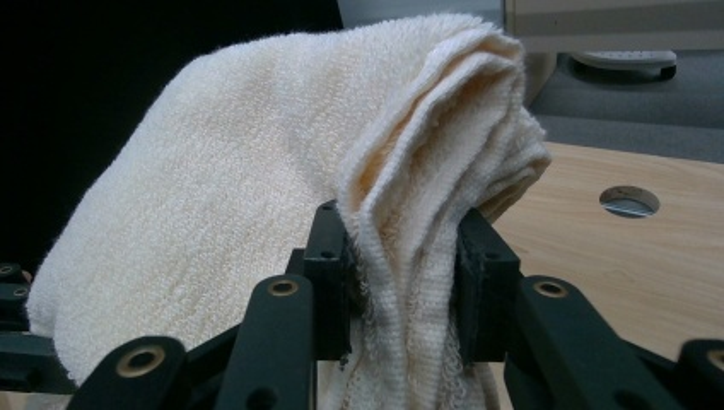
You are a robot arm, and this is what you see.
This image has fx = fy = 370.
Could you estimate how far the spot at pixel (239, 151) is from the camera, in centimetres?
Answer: 11.6 cm
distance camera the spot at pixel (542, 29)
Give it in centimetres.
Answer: 123.0 cm
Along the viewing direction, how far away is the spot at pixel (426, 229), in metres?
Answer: 0.084 m
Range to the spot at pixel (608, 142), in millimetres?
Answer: 1287 mm
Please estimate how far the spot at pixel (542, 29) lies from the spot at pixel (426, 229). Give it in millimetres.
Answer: 1421 mm
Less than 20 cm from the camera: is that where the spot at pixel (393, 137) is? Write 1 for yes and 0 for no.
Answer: 1
